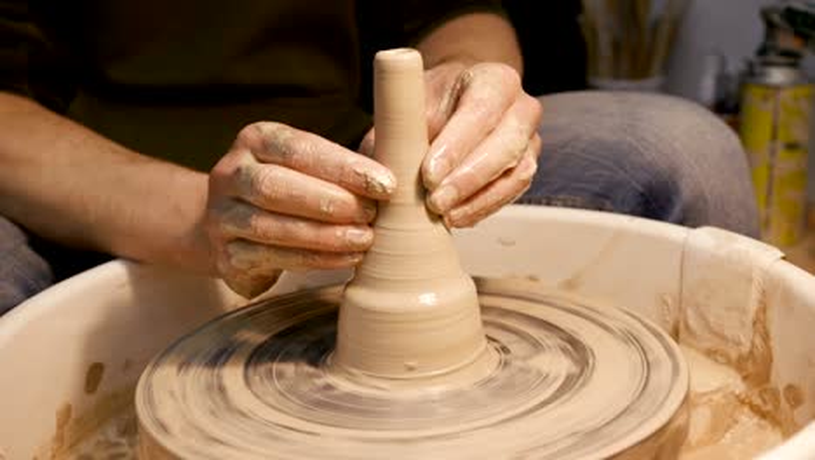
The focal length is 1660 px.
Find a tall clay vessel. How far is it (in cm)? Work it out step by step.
Position in the image: (406, 255)
Edges: (399, 49), (410, 377)
Span in the image = √((410 − 399)² + (377 − 49)²) = 328 px
True span ≈ 24.0 cm
Depth = focal length × true span / span in the image = 1660 × 24.0 / 328 = 121.5 cm
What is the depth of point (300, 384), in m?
1.243
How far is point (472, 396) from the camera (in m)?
1.210
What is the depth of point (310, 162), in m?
1.203
